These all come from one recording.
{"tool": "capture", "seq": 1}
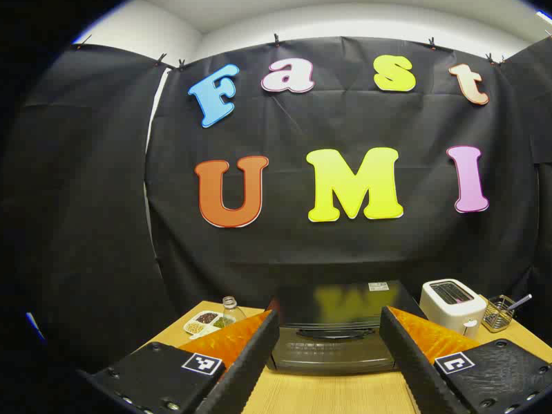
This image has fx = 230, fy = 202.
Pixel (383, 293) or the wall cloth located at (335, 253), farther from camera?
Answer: the wall cloth located at (335, 253)
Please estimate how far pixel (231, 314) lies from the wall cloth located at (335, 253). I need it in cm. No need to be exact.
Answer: 44 cm
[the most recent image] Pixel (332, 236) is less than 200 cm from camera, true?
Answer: yes
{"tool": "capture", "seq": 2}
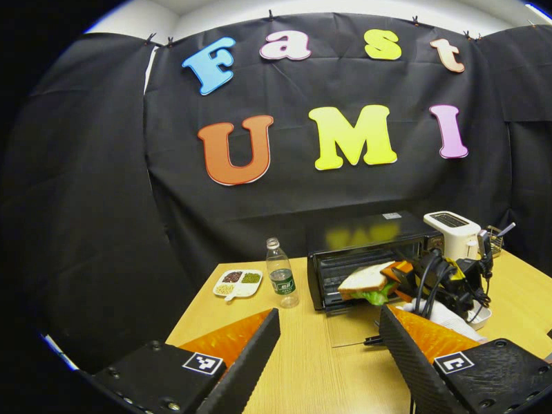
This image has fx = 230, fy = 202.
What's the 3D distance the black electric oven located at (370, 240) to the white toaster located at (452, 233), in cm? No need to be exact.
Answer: 25 cm
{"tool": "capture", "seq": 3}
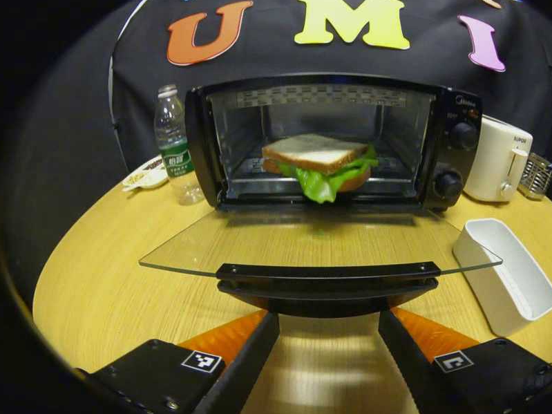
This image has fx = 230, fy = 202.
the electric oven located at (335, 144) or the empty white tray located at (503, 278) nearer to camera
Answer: the empty white tray
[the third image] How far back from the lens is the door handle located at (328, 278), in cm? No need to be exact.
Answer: 10 cm
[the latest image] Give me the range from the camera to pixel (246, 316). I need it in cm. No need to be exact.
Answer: 13 cm
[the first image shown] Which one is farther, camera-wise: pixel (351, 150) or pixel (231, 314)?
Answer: pixel (351, 150)
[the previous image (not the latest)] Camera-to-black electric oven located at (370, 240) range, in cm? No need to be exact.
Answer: 44 cm
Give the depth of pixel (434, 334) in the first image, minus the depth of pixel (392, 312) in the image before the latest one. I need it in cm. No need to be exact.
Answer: -4 cm
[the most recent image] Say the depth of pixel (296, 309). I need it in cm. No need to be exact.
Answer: 12 cm
